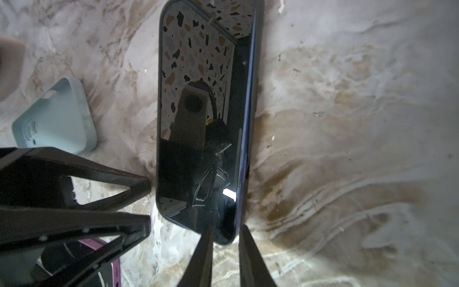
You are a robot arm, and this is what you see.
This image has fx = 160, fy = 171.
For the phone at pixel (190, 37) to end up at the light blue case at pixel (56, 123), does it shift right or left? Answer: left
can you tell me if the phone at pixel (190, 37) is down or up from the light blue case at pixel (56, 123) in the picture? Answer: up
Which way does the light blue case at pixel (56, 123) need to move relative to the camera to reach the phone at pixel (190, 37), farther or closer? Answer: closer
